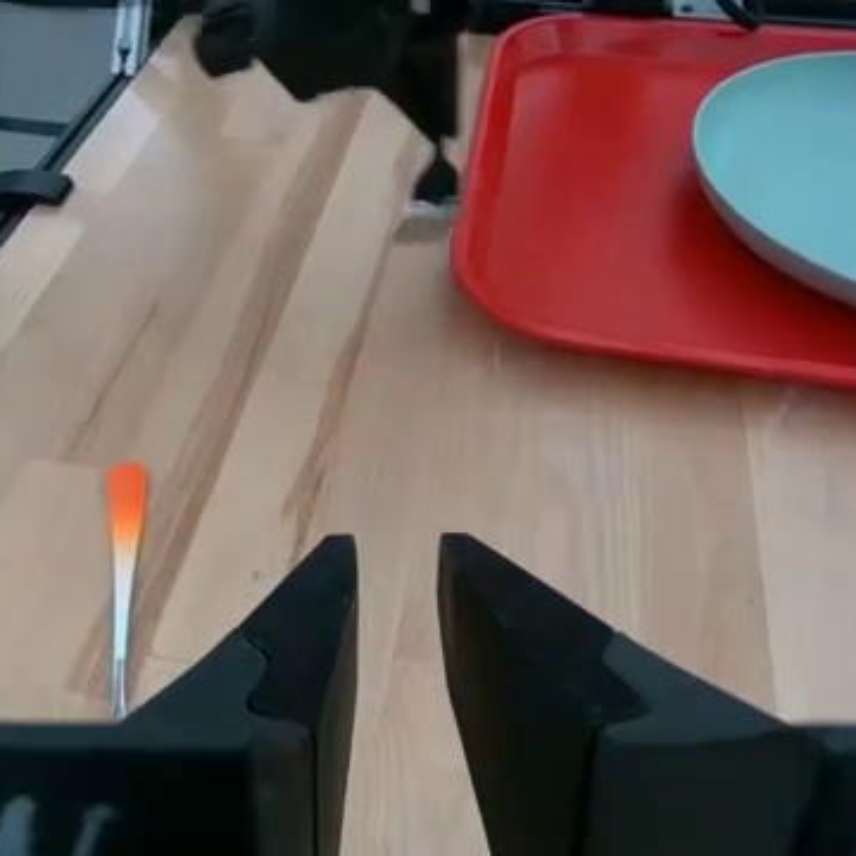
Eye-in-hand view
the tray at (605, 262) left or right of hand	right
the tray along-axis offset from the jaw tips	335 millimeters
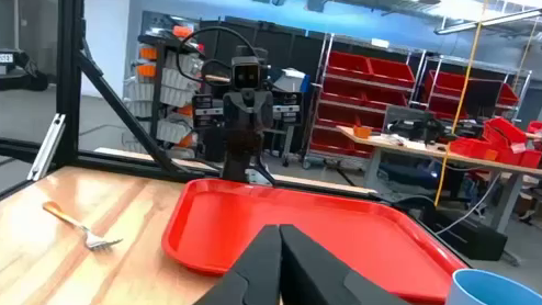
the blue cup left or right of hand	right
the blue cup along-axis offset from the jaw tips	183 millimeters
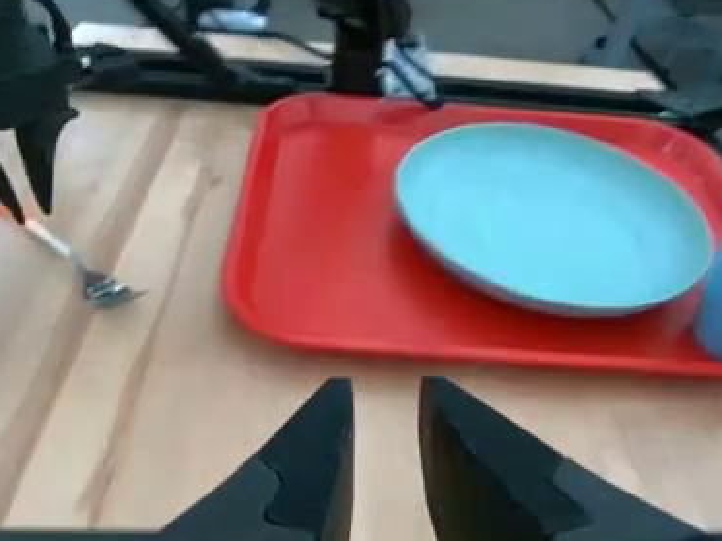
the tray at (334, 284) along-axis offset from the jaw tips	338 millimeters
